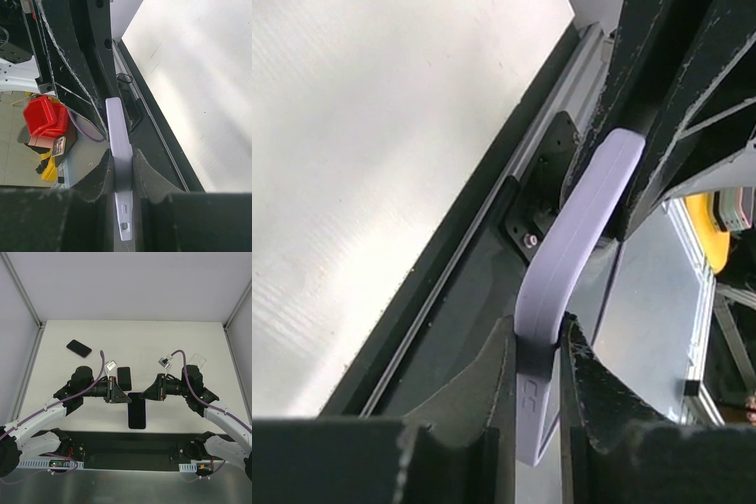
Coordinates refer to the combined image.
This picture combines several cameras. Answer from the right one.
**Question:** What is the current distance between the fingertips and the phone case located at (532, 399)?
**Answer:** 2.2 centimetres.

